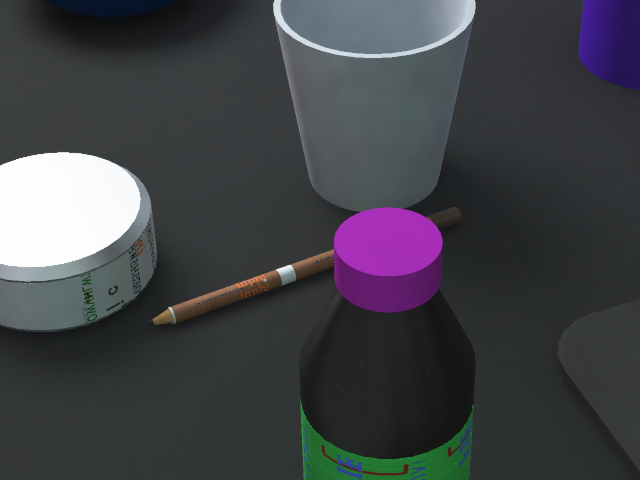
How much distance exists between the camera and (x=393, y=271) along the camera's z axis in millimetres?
392

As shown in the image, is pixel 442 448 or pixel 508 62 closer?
pixel 442 448

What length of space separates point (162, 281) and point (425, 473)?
22.1cm

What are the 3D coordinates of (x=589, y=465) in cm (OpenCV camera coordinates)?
(9.9, 8.2, 53.3)

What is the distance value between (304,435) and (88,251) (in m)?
0.173

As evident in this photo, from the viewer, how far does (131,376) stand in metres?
0.574

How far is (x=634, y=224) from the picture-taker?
64.1cm

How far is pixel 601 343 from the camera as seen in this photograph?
56.8cm

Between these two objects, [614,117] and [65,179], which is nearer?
[65,179]

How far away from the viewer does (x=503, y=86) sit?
72.8cm

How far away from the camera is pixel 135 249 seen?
0.592 m

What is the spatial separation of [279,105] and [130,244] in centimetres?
15.8

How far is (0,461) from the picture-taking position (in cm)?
54.1

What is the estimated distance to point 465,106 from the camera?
0.715 meters

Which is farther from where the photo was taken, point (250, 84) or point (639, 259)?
point (250, 84)

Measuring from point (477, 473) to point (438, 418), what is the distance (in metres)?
0.123

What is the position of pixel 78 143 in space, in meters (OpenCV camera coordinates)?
(-0.116, -0.046, 0.698)

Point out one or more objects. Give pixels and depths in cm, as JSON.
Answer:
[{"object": "cup", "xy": [374, 99], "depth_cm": 60.1}]
